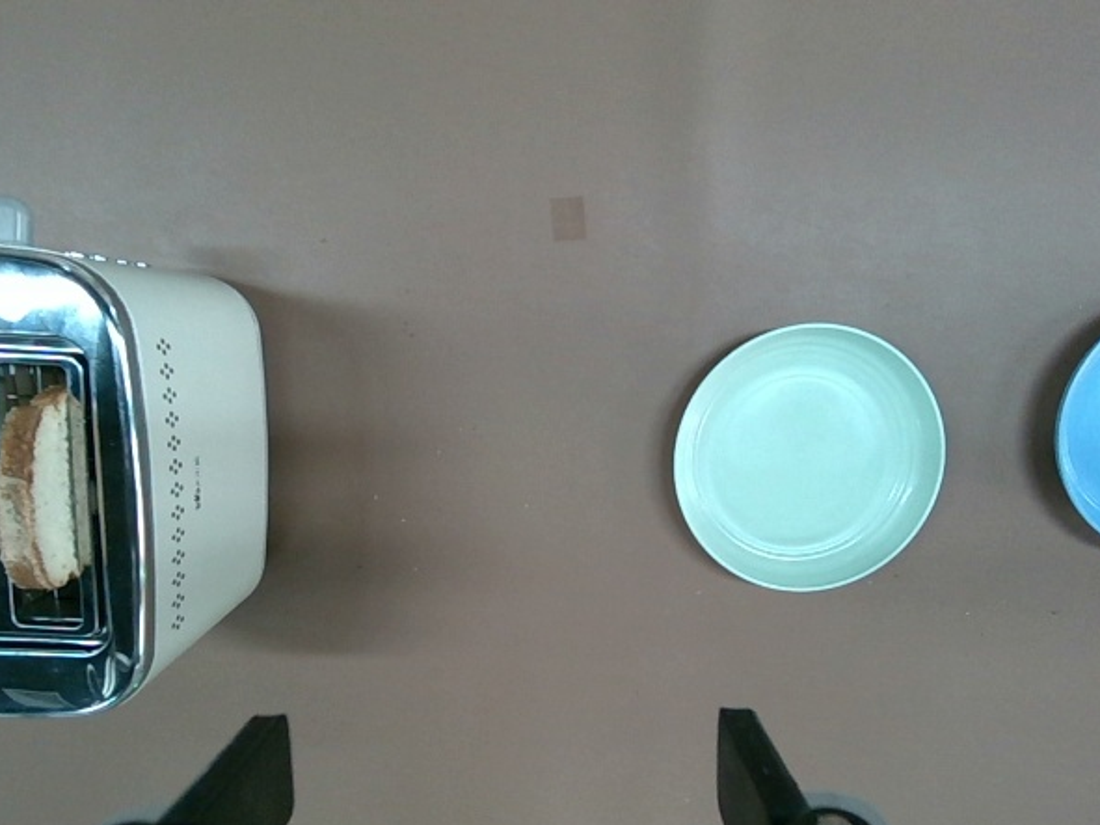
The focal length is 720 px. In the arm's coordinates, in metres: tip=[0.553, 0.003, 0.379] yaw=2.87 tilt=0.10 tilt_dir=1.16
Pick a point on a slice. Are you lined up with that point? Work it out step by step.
Slice: at (38, 498)
Where the gripper would land: (548, 443)
Error right in the picture: about -0.232 m
Error up in the picture: about 0.015 m (measured parallel to the ground, though from here the point appears below the landing spot)
Picture right, in the arm's axes = (cos(yaw), sin(yaw)) = (cos(2.87), sin(2.87)) = (-0.963, 0.268)
Picture up, in the arm's axes = (-sin(yaw), cos(yaw)) = (-0.268, -0.963)
Move = error right * picture right + error up * picture up = -0.232 * (-0.963, 0.268) + 0.015 * (-0.268, -0.963) = (0.219, -0.077) m
Target = tip + move = (0.553, 0.003) + (0.219, -0.077) = (0.772, -0.074) m
Distance to move = sqrt(0.219^2 + (-0.077)^2) = 0.232 m
Lined up (within 0.02 m)? 0.232 >= 0.02, so no
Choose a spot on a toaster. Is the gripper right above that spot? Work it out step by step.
Toaster: at (159, 354)
Where the gripper would land: (548, 443)
Error right in the picture: about -0.202 m
Error up in the picture: about 0.079 m
Picture right, in the arm's axes = (cos(yaw), sin(yaw)) = (cos(2.87), sin(2.87)) = (-0.963, 0.268)
Picture up, in the arm's axes = (-sin(yaw), cos(yaw)) = (-0.268, -0.963)
Move = error right * picture right + error up * picture up = -0.202 * (-0.963, 0.268) + 0.079 * (-0.268, -0.963) = (0.173, -0.130) m
Target = tip + move = (0.553, 0.003) + (0.173, -0.130) = (0.726, -0.127) m
Distance to move = sqrt(0.173^2 + (-0.130)^2) = 0.216 m
Lined up (within 0.02 m)? 0.216 >= 0.02, so no
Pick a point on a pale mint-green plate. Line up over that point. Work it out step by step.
Pale mint-green plate: at (812, 438)
Where the gripper would land: (548, 443)
Error right in the picture: about 0.198 m
Error up in the picture: about 0.001 m
Picture right, in the arm's axes = (cos(yaw), sin(yaw)) = (cos(2.87), sin(2.87)) = (-0.963, 0.268)
Picture up, in the arm's axes = (-sin(yaw), cos(yaw)) = (-0.268, -0.963)
Move = error right * picture right + error up * picture up = 0.198 * (-0.963, 0.268) + 0.001 * (-0.268, -0.963) = (-0.191, 0.052) m
Target = tip + move = (0.553, 0.003) + (-0.191, 0.052) = (0.362, 0.055) m
Distance to move = sqrt((-0.191)^2 + 0.052^2) = 0.198 m
Lined up before moving (within 0.02 m)? 0.198 >= 0.02, so no
